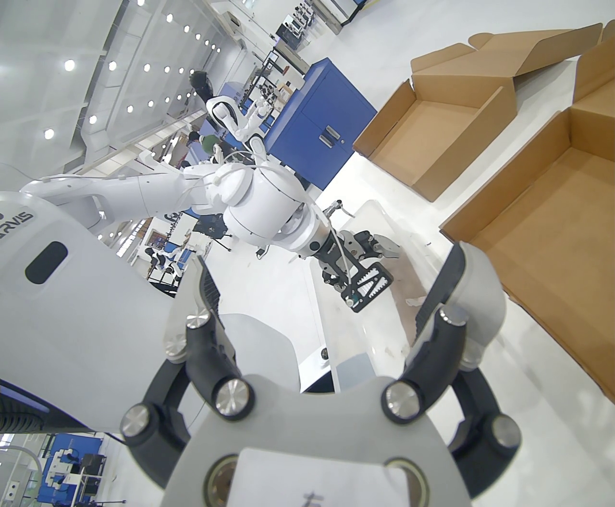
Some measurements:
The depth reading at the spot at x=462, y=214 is 0.325 m.
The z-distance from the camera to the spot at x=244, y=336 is 0.444 m.
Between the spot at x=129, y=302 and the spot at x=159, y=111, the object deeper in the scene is the spot at x=159, y=111.
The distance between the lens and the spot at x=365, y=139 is 0.659 m.
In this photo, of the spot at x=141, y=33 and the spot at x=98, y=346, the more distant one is the spot at x=141, y=33.
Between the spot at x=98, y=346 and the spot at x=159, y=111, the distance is 7.897 m.
